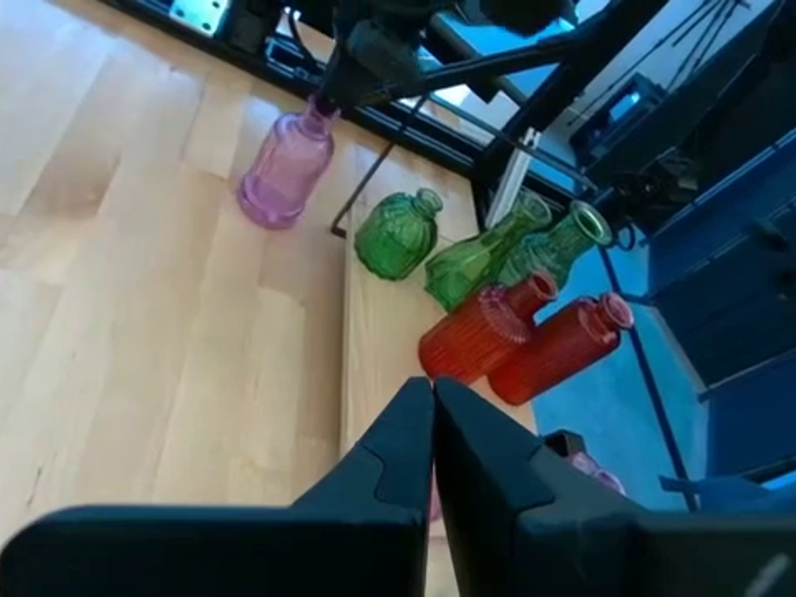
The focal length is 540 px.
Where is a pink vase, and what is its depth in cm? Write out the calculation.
Pixel: (279, 181)
Edge pixels: (263, 148), (318, 178)
Size in the image = √((318 - 263)² + (178 - 148)²) = 63 px
Actual size ≈ 5.4 cm
Distance = focal length × actual size / size in the image = 540 × 5.4 / 63 = 46.3 cm
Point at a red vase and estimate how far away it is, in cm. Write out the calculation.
Pixel: (577, 337)
Edge pixels: (491, 387), (628, 305)
Size in the image = √((628 - 491)² + (387 - 305)²) = 160 px
Actual size ≈ 13.7 cm
Distance = focal length × actual size / size in the image = 540 × 13.7 / 160 = 46.2 cm
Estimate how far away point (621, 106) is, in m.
3.30
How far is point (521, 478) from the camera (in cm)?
6.5
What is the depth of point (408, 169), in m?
0.71
